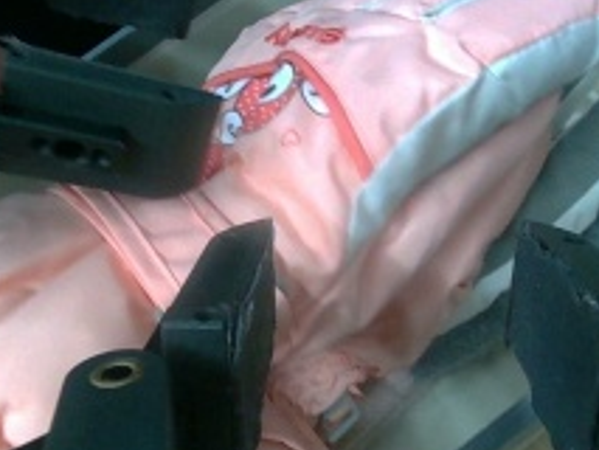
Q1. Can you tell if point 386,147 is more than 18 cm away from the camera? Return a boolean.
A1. False

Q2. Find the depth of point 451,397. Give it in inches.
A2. Point 451,397 sits 8.2 in from the camera.

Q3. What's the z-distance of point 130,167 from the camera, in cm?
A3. Measured from the camera, point 130,167 is 10.6 cm away.

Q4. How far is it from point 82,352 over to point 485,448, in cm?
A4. Point 82,352 and point 485,448 sit about 8.1 cm from each other.

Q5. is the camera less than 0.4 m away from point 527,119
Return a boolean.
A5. True

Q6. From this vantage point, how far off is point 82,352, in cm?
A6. The distance between the lens and point 82,352 is 11.3 cm.

